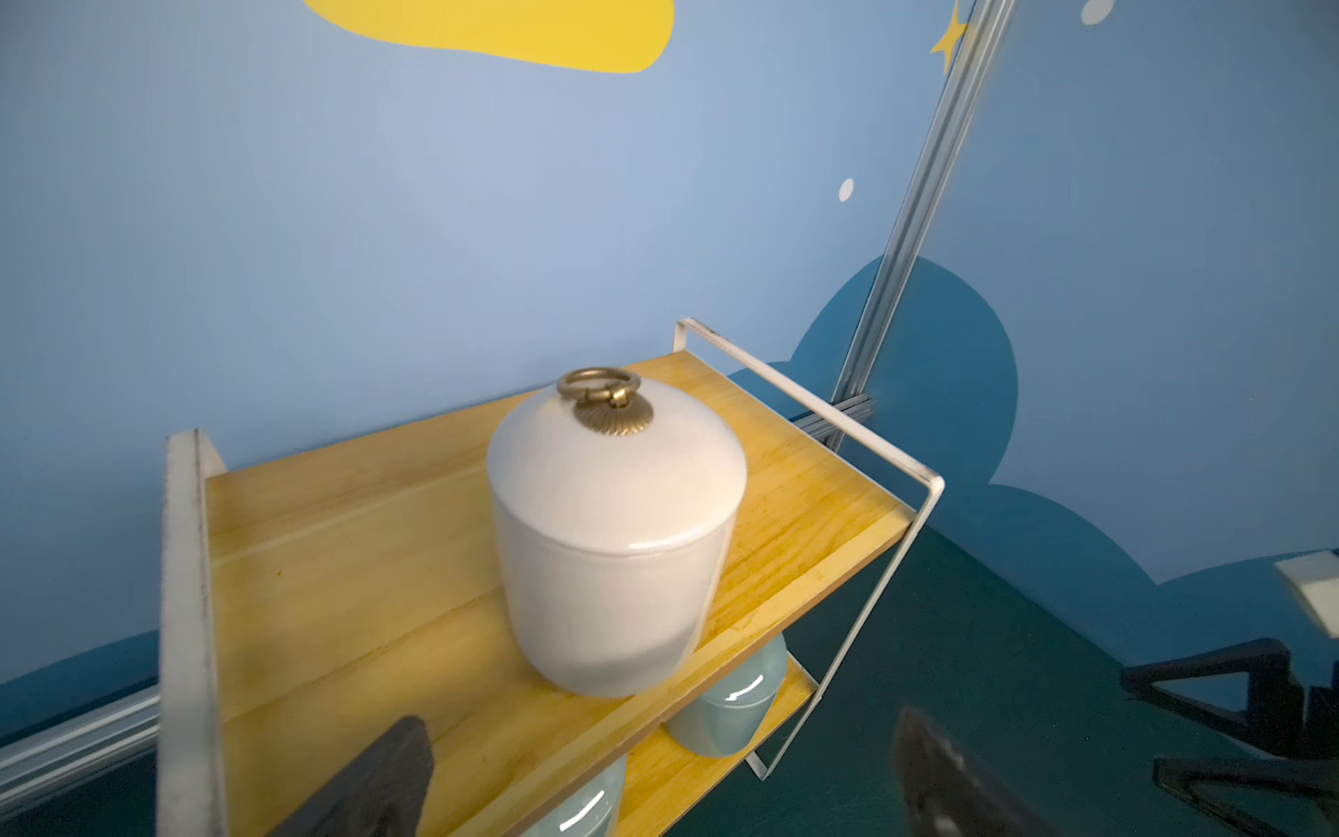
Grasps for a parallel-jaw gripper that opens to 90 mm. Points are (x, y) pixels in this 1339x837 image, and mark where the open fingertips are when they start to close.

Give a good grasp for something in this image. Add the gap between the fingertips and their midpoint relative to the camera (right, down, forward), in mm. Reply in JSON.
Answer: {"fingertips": [[467, 545], [752, 481]], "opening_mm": 88, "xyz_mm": [-10, 15, 139]}

